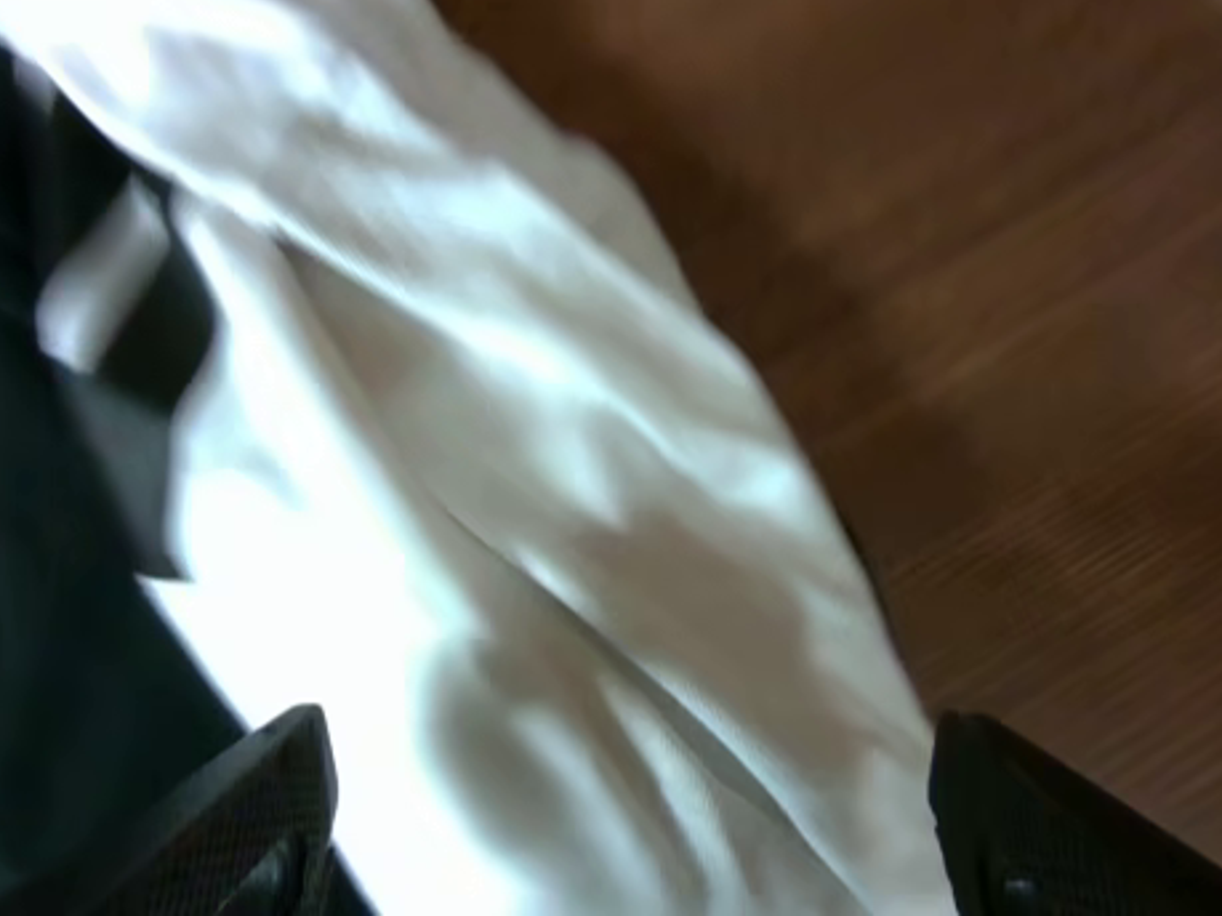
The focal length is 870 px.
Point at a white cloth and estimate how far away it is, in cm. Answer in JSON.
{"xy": [515, 555], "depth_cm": 12.1}
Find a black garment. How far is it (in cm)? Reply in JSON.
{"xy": [65, 714], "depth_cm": 15.9}
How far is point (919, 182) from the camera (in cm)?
18.2
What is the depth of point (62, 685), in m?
0.159
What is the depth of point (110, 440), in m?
0.136
